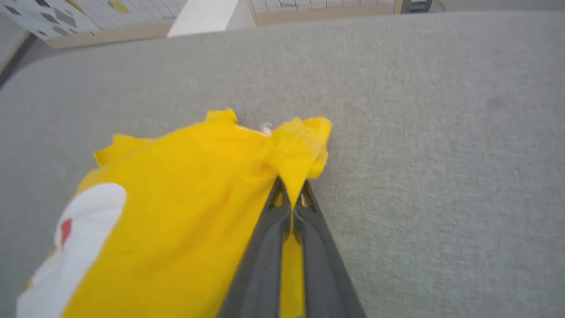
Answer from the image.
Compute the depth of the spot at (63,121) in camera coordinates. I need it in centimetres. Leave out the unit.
26.3
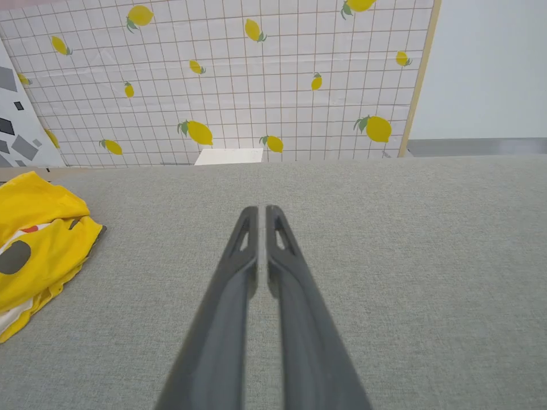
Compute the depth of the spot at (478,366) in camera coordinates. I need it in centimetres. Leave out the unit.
20.2
